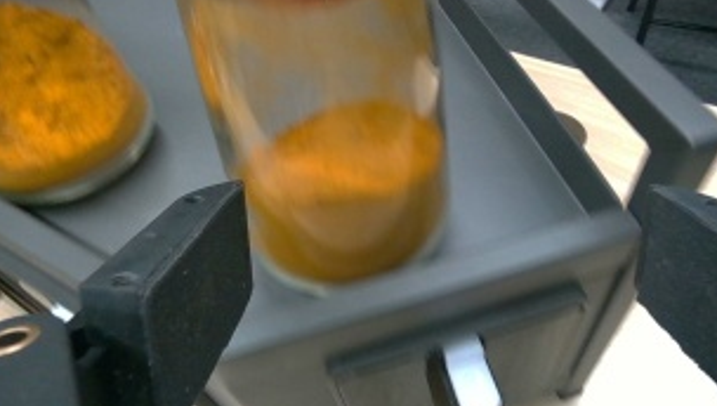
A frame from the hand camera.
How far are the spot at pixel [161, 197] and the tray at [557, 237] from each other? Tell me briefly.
13.3 cm
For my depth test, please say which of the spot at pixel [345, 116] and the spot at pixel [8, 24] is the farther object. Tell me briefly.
the spot at pixel [8, 24]
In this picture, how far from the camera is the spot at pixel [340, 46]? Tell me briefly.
The depth is 11.2 cm.
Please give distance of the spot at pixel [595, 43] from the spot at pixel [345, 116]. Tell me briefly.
Estimated: 7.0 cm.
